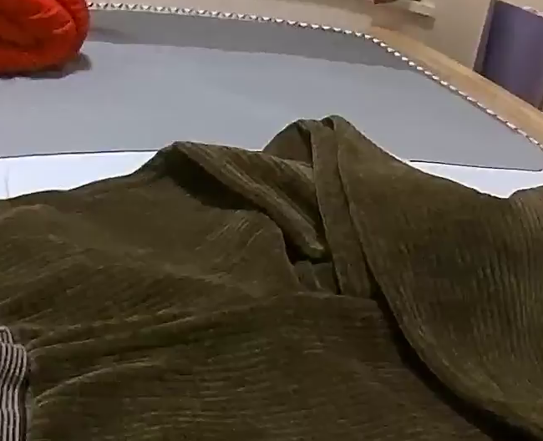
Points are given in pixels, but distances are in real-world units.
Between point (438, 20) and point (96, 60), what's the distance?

The distance is about 41.4 inches.

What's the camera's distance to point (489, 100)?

Maybe 47.8 inches.

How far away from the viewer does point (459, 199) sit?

Estimated at 17.4 inches.

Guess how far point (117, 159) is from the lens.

That's 25.1 inches.

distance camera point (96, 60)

Roughly 37.7 inches.

